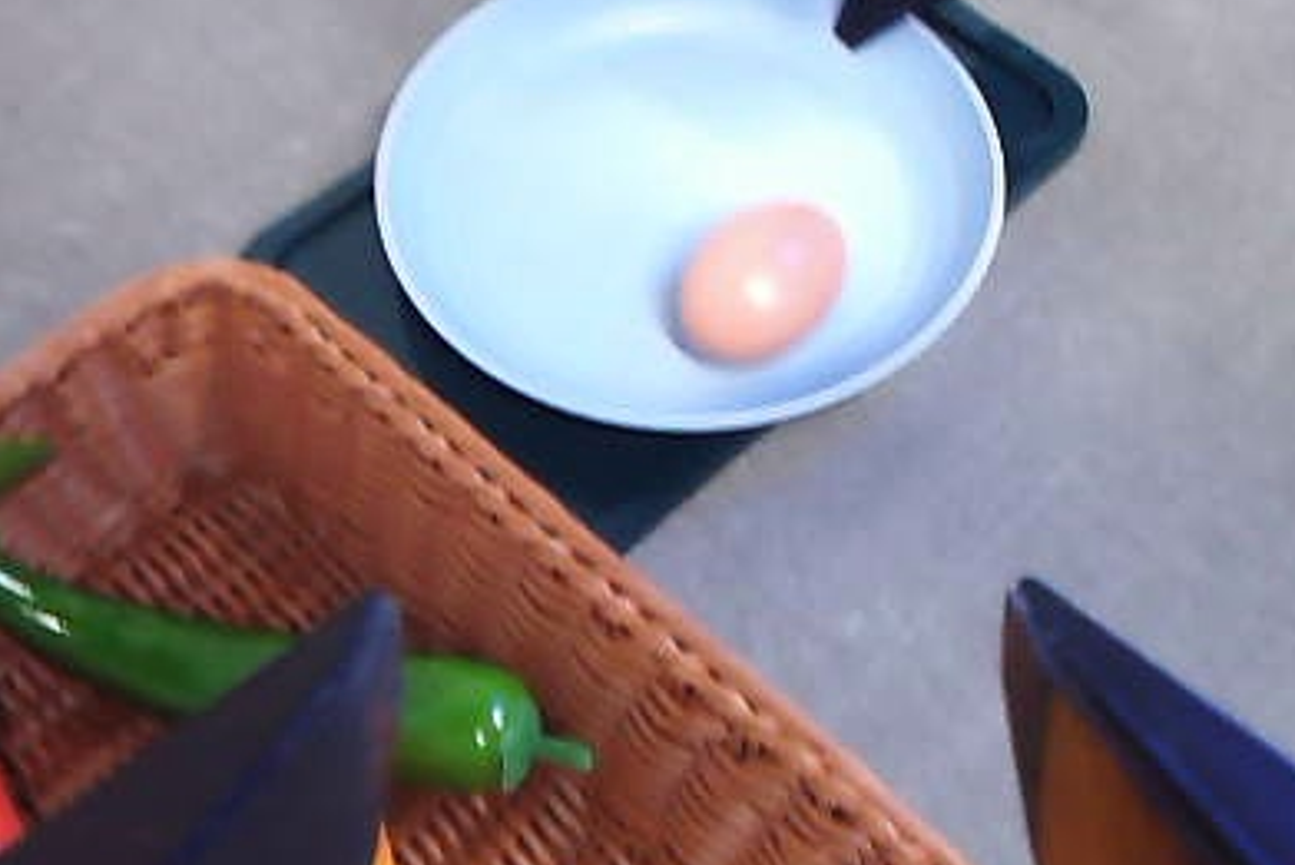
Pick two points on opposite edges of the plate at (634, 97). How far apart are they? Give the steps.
Real span ~ 20.4 cm
Endpoints: (375, 187), (1001, 187)
Apparent span = 1001 - 375 = 626 px
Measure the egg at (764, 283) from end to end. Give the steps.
Real span ~ 5.1 cm
Endpoints: (680, 283), (842, 283)
Apparent span = 842 - 680 = 162 px
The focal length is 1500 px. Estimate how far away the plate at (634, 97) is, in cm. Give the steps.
Depth = focal length * real span / apparent span = 1500 * 20.4 / 626 = 48.9 cm
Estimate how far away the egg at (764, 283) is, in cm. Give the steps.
Depth = focal length * real span / apparent span = 1500 * 5.1 / 162 = 47.2 cm
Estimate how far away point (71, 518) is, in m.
0.41
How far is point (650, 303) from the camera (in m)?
0.49
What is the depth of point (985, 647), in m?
0.43
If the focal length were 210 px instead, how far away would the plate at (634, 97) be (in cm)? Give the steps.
Depth = focal length * real span / apparent span = 210 * 20.4 / 626 = 6.8 cm
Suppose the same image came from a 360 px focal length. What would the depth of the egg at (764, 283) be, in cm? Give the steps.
Depth = focal length * real span / apparent span = 360 * 5.1 / 162 = 11.3 cm
